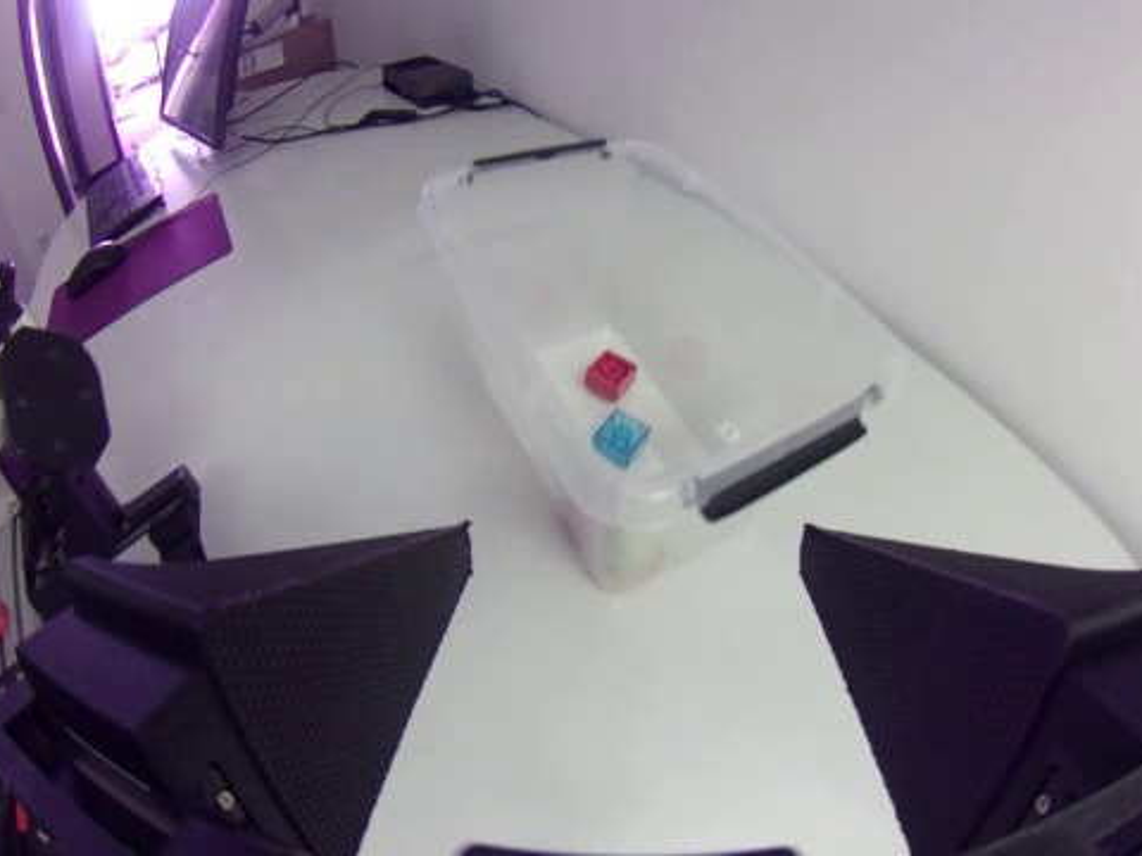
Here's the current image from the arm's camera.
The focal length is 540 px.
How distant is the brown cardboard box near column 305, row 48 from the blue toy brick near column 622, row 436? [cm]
224
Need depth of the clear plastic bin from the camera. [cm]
46
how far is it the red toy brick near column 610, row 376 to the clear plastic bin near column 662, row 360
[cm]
5
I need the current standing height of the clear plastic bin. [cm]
18
